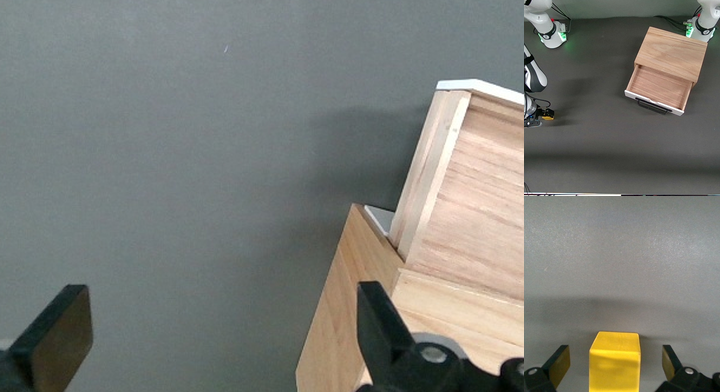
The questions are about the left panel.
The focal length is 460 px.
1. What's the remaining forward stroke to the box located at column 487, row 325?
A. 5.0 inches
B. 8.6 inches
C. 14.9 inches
B.
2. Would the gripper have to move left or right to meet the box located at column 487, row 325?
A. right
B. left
A.
